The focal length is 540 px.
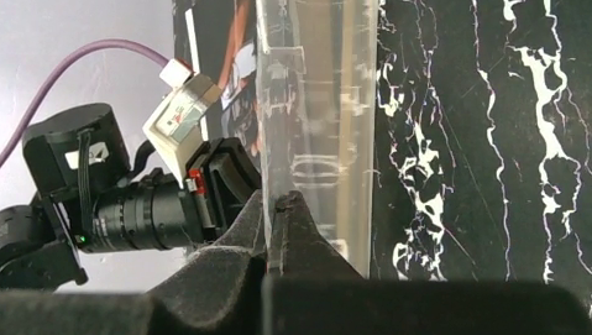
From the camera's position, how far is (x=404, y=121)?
1.244ft

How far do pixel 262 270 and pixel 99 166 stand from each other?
35.6cm

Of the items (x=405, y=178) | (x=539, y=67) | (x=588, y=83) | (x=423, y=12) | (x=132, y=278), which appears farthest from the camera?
(x=132, y=278)

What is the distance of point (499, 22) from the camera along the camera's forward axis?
301mm

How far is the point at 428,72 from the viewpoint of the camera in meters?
0.356

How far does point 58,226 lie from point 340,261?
36.9cm

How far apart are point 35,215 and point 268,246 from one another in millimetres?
377

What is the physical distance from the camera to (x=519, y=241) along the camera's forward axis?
0.297 m

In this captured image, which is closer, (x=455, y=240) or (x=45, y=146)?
(x=455, y=240)

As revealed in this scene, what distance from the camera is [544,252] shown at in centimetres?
28.4

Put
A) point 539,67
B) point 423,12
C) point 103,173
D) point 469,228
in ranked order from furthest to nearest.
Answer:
point 103,173
point 423,12
point 469,228
point 539,67

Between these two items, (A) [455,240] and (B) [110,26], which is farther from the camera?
(B) [110,26]

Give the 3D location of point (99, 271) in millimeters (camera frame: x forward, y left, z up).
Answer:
(847, 306, -161)

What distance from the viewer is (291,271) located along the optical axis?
8.8cm

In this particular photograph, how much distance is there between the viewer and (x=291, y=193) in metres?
0.140

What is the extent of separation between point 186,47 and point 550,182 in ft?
2.221

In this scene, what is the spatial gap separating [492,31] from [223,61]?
441mm

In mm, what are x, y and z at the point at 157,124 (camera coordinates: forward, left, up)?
(392, 101, 32)

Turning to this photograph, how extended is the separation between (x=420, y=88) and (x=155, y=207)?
0.213m

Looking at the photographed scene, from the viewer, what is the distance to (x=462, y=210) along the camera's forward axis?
13.14 inches

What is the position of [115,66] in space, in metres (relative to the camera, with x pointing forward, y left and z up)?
(0.876, 0.296, 0.167)

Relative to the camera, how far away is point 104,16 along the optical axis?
2.863 ft

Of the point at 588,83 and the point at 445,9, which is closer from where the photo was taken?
the point at 588,83
